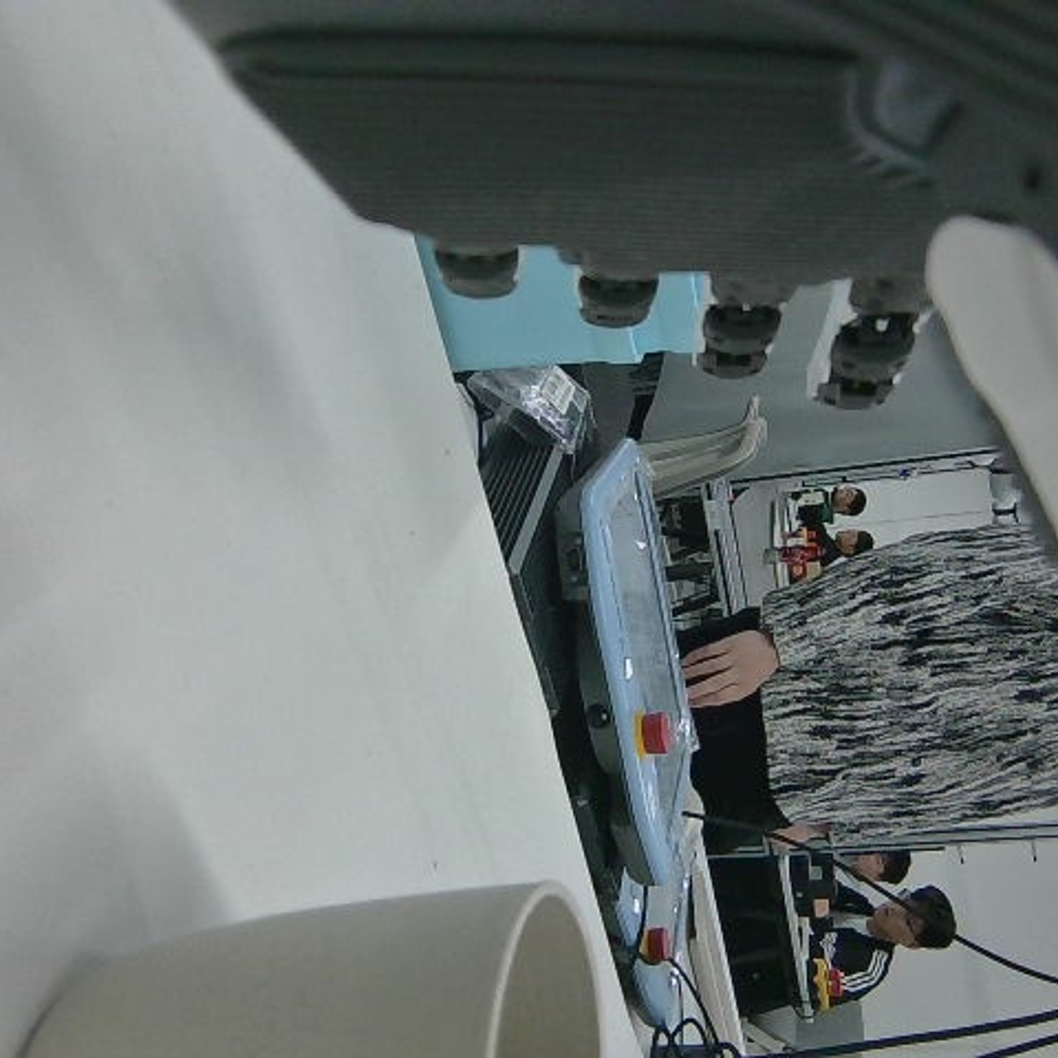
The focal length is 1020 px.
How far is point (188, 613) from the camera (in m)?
0.273
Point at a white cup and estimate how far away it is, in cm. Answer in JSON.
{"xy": [468, 970], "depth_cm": 18.3}
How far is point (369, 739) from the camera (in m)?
0.364
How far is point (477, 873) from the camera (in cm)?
44.9
